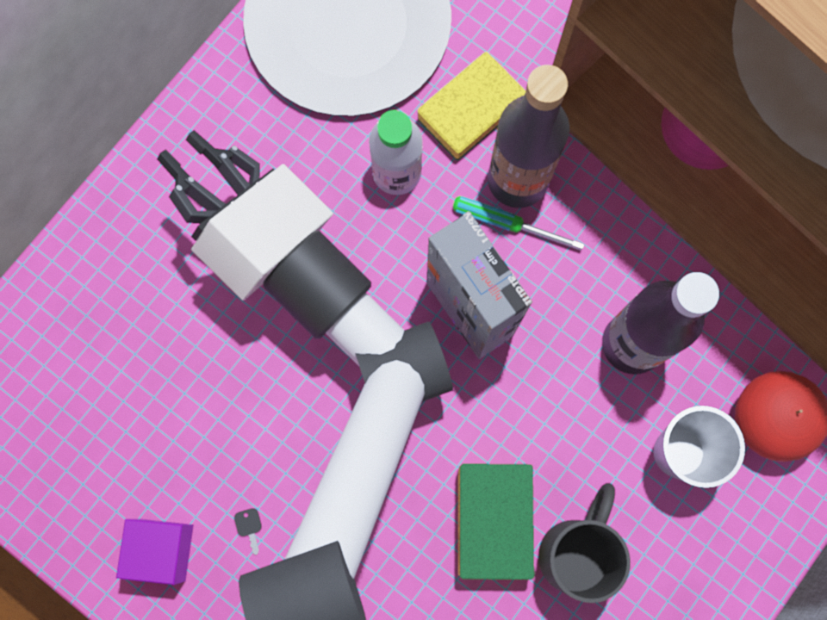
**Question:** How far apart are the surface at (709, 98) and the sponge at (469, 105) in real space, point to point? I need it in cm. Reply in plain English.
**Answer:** Around 25.6 cm.

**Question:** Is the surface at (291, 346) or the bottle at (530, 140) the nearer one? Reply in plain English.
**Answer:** Pretty sure it's the bottle at (530, 140).

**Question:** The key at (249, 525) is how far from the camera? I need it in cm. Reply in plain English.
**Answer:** The depth is 96.0 cm.

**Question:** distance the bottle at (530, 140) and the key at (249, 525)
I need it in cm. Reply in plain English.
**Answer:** ~42.7 cm

